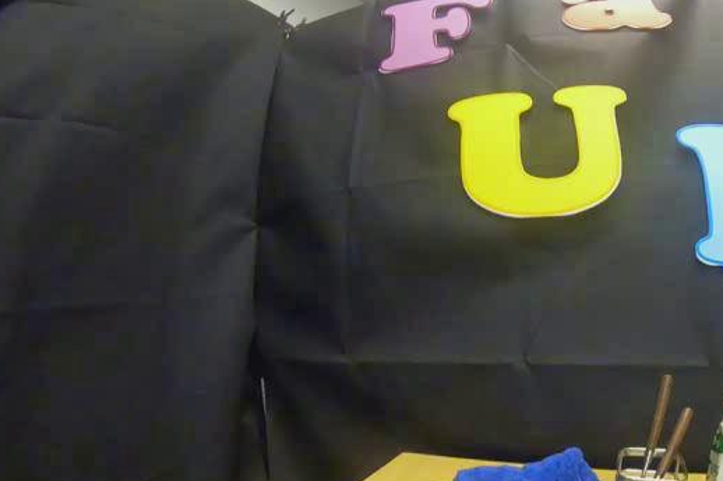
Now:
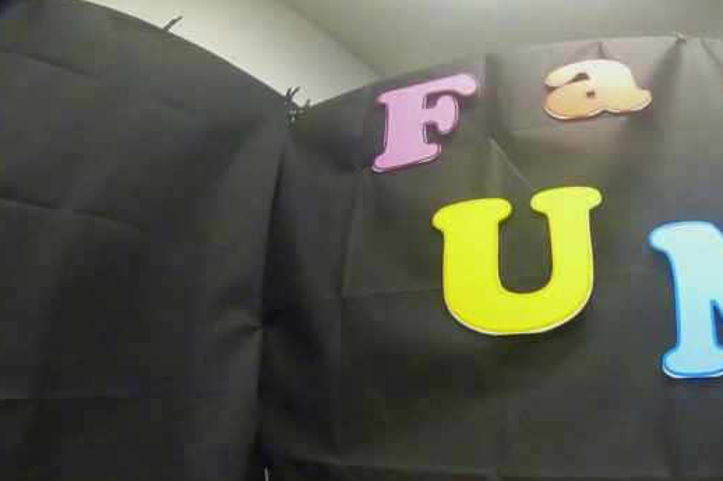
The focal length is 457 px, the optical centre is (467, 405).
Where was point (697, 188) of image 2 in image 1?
[721, 98]
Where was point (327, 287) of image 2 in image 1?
[330, 182]
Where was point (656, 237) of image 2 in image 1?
[683, 135]
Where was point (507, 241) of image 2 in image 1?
[529, 131]
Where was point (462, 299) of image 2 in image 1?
[482, 183]
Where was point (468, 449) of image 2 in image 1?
[490, 338]
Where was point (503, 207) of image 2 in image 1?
[523, 100]
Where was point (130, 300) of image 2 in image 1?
[118, 201]
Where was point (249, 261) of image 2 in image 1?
[243, 163]
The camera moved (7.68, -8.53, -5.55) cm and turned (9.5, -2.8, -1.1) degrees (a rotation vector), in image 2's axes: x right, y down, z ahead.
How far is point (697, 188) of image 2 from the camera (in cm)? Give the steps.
Match in image 1: (721, 98)
Lens distortion: too large to triangulate
Depth by eye ≈ 64.8 cm
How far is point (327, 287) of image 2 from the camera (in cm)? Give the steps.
Match in image 1: (330, 182)
Lens distortion: too large to triangulate
Depth by eye ≈ 91.4 cm
